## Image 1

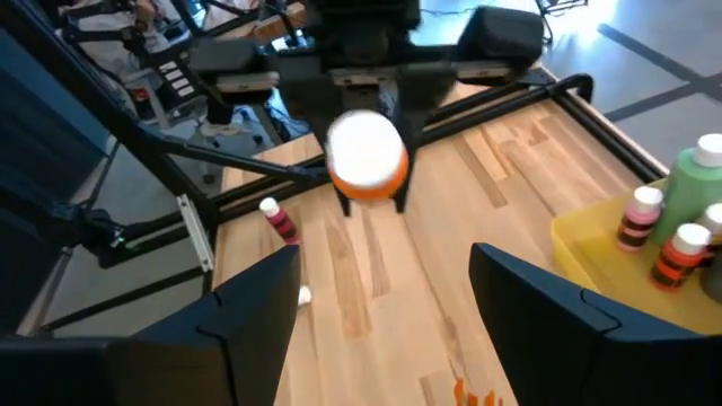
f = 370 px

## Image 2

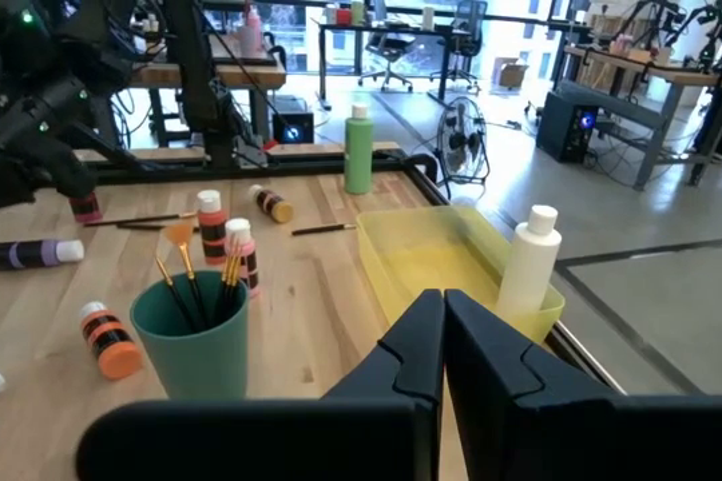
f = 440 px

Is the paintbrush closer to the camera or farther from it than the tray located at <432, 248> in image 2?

Closer

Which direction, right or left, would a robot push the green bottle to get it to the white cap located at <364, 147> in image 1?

Left

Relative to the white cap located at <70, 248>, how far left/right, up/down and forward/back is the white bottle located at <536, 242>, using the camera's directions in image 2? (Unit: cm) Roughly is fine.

Right by 56cm, up by 1cm, back by 10cm

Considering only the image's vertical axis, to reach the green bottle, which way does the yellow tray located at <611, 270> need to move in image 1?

Up

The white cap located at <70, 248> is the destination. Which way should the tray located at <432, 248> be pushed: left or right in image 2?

Left

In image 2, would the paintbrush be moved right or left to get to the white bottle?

Right

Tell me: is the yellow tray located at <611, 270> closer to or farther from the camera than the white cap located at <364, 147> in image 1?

Farther

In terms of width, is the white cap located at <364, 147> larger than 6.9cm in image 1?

No

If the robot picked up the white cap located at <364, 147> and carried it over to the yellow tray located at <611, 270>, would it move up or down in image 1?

Down

